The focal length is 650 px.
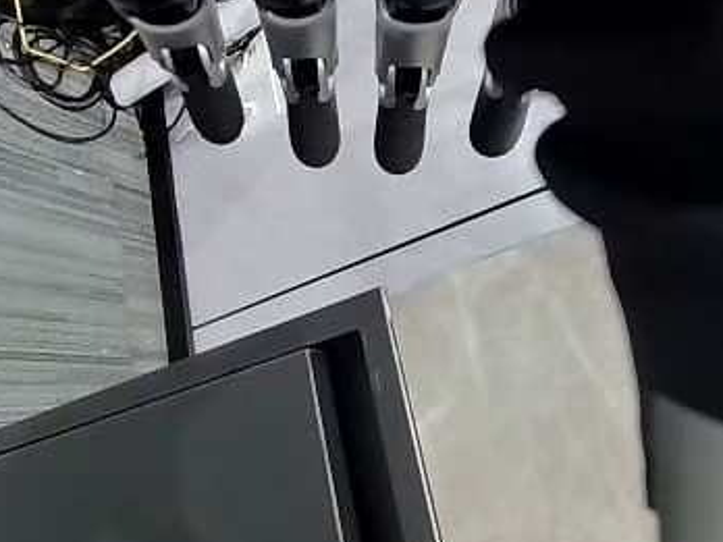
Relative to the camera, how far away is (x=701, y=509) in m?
0.081

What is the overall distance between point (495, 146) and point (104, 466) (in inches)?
12.37

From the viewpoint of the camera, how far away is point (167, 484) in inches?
14.19

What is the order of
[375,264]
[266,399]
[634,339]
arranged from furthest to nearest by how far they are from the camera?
[375,264] > [266,399] > [634,339]

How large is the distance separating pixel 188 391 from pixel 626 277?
0.327 metres

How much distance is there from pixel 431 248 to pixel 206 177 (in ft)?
1.256

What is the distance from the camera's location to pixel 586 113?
62 millimetres

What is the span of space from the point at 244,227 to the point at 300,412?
648 millimetres

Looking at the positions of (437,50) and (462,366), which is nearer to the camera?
(437,50)

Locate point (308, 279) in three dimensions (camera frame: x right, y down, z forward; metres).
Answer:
(-0.073, 0.011, 0.888)

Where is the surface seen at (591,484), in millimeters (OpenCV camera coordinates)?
(91, 84, 260)

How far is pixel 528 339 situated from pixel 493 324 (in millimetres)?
17

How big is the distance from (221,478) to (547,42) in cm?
32.4

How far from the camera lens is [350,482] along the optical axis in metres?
0.310

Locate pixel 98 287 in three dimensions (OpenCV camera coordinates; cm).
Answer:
(-36.7, 2.2, 91.2)

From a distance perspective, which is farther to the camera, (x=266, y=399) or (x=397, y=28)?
(x=266, y=399)

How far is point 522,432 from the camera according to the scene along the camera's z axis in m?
0.274

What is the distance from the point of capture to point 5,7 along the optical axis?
35.23 inches

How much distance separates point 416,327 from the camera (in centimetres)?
30.3

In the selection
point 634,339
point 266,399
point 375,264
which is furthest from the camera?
point 375,264

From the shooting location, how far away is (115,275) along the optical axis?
0.943 metres

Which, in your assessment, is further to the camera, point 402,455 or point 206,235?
point 206,235

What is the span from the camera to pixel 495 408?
0.281 m
